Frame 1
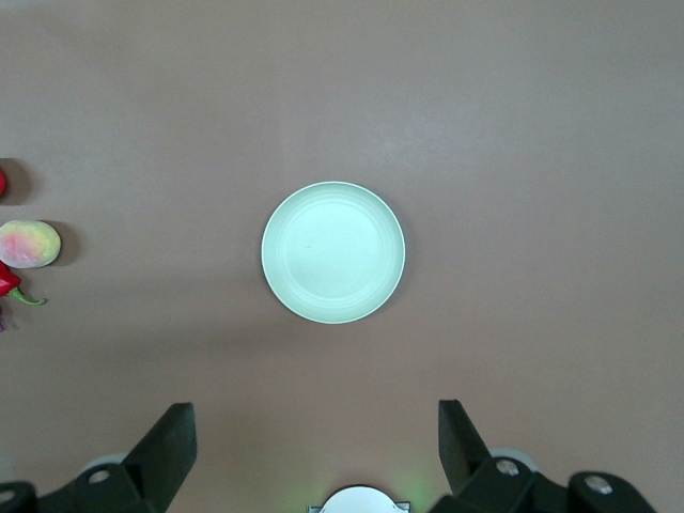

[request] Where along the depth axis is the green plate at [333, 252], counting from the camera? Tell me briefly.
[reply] Roughly 668 millimetres from the viewpoint.
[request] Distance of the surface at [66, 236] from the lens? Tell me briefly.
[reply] About 664 millimetres from the camera.
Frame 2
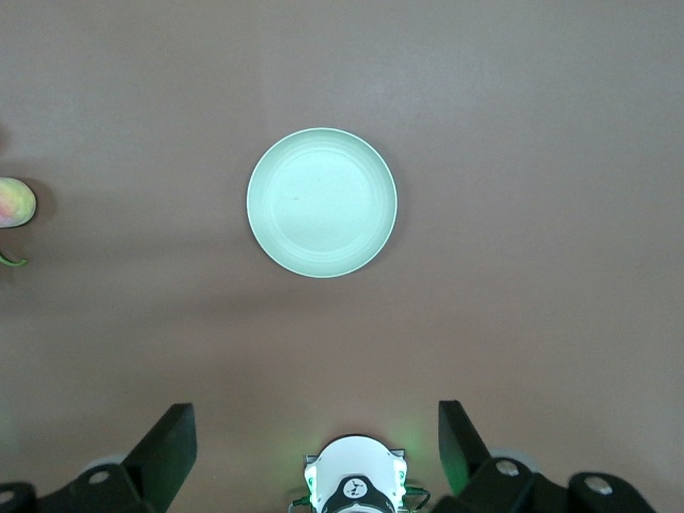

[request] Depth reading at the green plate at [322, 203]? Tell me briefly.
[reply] Depth: 639 millimetres.
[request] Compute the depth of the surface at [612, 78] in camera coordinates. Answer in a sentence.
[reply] I'd say 601 millimetres.
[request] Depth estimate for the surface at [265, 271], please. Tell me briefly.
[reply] 668 millimetres or so.
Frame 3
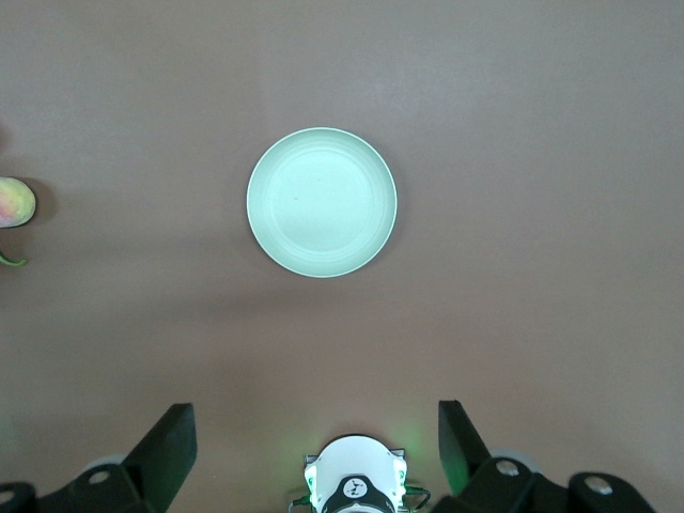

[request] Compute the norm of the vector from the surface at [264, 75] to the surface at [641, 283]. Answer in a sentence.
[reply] I get 689 millimetres.
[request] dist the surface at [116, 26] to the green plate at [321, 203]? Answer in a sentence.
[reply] I get 379 millimetres.
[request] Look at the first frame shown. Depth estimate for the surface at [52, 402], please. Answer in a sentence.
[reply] It's 705 millimetres away.
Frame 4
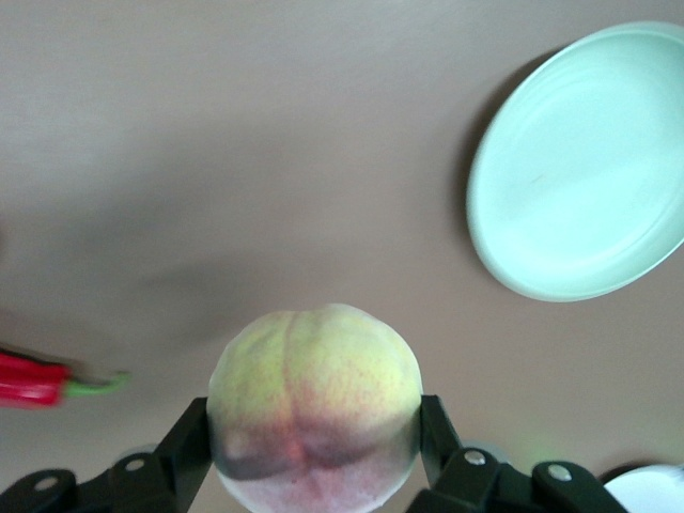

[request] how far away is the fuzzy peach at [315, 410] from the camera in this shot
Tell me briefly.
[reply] About 138 millimetres from the camera.
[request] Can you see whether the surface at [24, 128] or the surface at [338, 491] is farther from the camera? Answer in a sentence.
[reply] That's the surface at [24, 128].
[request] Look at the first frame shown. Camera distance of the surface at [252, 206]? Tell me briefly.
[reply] 660 millimetres, roughly.
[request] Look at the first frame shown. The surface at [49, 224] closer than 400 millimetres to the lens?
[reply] No
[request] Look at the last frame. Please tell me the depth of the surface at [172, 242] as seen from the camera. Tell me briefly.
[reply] Somewhere near 343 millimetres.
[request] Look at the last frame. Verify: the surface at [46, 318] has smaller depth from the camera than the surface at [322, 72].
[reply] No
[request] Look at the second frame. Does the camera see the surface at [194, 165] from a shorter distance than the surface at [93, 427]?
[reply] Yes
